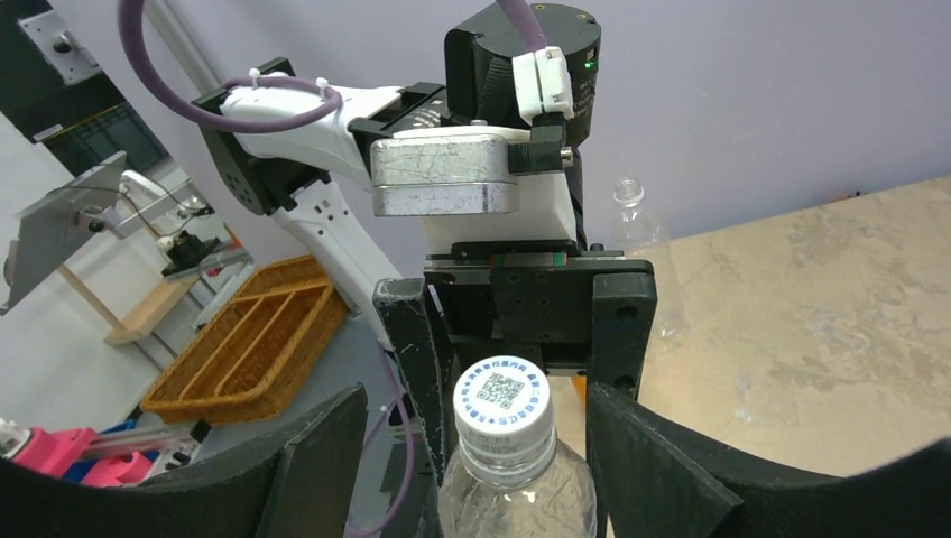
**Suppose a depth-based mist overlay is applied to the picture. Which of the white cap @ (504, 406) or the bottle @ (642, 238) would be hidden more by the mist?
Options: the white cap | the bottle**
the bottle

**If a cord tied at the lens exactly reached the bottle @ (642, 238), would it be too short for the white cap @ (504, 406)?
Options: no | yes**
no

**Where would you grab the bottle @ (642, 238), its right or left side, to pull it out toward the nearest side edge of the image?
Options: left | right**
right

**If the picture were flipped upside down, would the white cap @ (504, 406) be below the bottle @ (642, 238)?
Options: yes | no**
no

**Would the white cap @ (504, 406) have a smaller row number than the bottle @ (642, 238) in an image array where row 0 is the top?
Options: yes | no**
no

